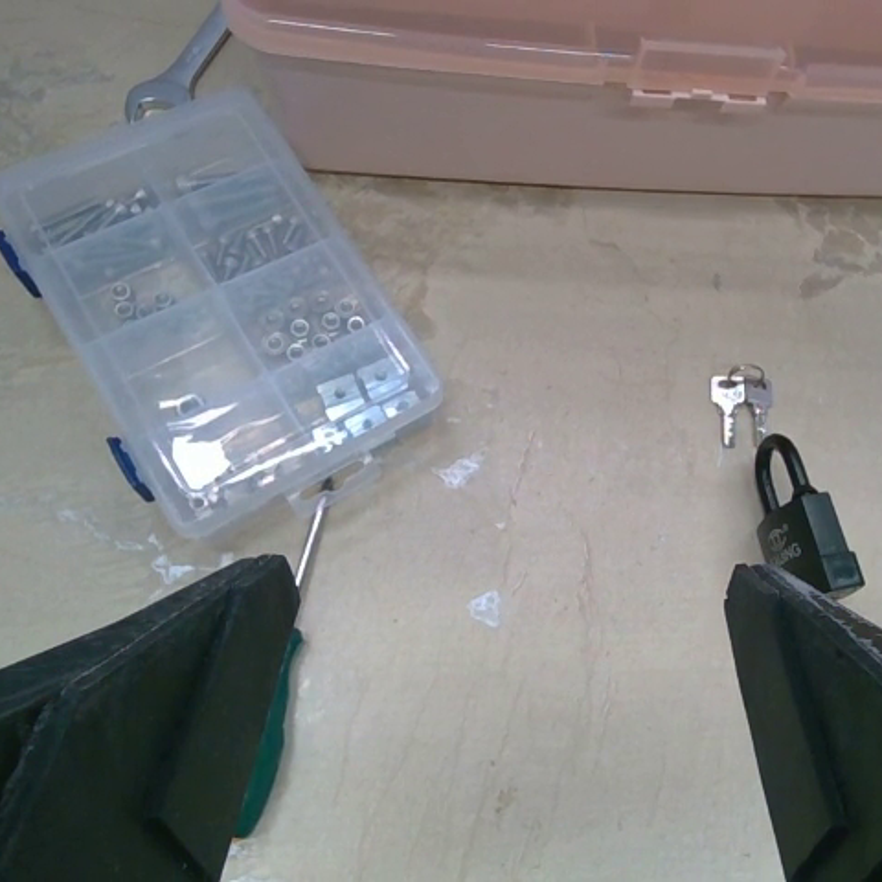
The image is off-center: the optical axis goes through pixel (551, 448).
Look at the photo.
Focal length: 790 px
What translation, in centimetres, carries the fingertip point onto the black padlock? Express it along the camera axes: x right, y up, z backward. (12.6, -1.8, -22.5)
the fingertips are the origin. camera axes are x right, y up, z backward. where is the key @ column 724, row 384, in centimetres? (10.6, 6.0, -29.5)
